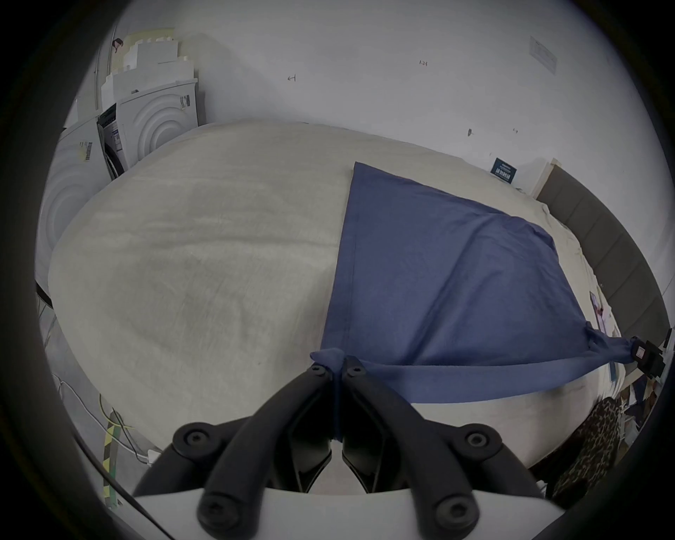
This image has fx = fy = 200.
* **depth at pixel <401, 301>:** 0.200 meters
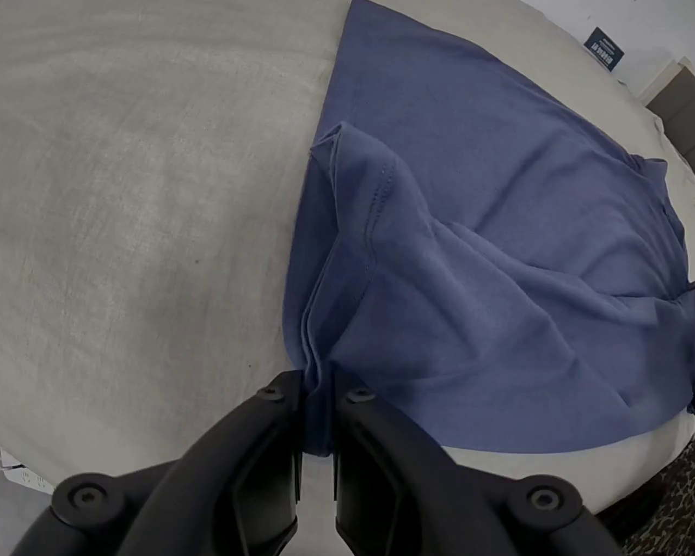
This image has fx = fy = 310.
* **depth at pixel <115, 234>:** 0.101 meters
